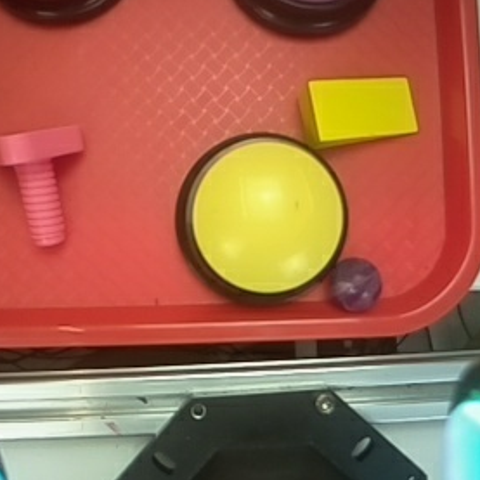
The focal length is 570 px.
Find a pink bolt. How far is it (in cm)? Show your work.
Position in the image: (32, 153)
Edges: (38, 130), (38, 245)
Apparent size = 245 − 130 = 115 px
Real size ≈ 5.6 cm
Distance from the camera = focal length × real size ÷ apparent size = 570 × 5.6 ÷ 115 = 27.8 cm
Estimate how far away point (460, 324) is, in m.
0.306
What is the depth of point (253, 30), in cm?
30.1
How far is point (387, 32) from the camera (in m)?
0.303
